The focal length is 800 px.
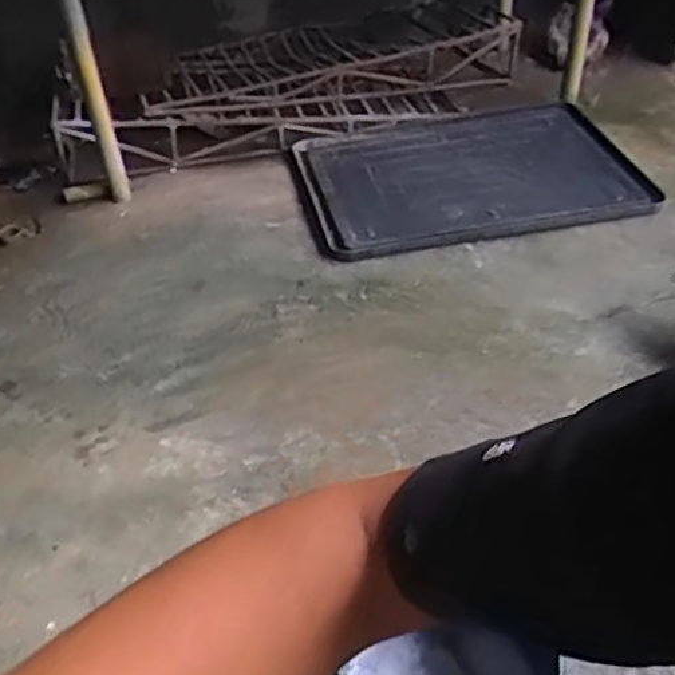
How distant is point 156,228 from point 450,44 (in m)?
1.010

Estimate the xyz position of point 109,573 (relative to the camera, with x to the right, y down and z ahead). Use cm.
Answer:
(-31.6, 32.8, 108.9)

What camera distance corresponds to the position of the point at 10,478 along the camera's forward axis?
47.49 inches

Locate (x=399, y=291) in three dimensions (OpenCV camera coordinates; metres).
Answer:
(0.118, -0.088, 1.526)

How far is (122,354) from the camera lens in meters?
1.426

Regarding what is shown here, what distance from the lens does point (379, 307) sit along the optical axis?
4.890 ft

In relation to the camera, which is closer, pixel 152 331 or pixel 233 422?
pixel 233 422

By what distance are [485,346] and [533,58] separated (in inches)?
50.16

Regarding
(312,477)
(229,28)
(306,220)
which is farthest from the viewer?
(229,28)

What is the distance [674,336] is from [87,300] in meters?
1.085

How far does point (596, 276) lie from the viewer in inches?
62.43

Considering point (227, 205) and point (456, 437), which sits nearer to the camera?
point (456, 437)

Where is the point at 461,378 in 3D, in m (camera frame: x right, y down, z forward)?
(0.205, 0.068, 1.326)

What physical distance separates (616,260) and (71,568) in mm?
1176

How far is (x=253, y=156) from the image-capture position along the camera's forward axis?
195.0 centimetres

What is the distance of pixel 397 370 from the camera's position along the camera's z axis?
1.345 meters

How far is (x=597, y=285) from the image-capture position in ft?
5.115

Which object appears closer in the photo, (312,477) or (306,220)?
(312,477)

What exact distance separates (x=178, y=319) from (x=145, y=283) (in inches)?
5.48

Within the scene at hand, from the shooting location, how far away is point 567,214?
5.560ft

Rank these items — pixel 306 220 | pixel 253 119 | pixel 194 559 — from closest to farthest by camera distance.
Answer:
pixel 194 559
pixel 306 220
pixel 253 119

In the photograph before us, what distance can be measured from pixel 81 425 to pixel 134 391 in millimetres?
107

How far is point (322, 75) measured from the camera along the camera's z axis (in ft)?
6.738
